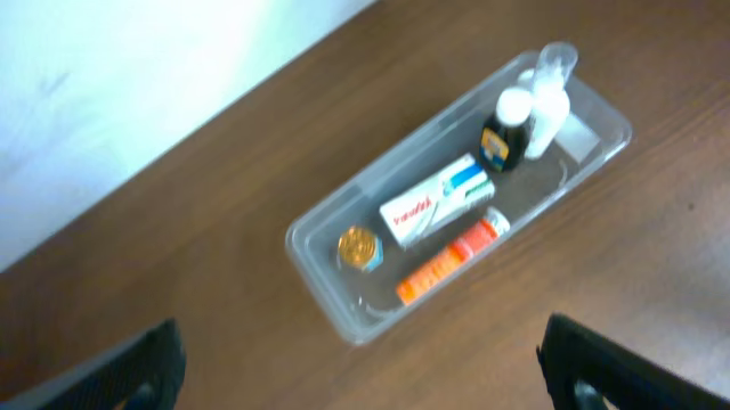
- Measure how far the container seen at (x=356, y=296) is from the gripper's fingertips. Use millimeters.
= 342
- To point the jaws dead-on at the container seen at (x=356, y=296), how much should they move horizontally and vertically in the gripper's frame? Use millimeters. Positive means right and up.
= [-9, -211]
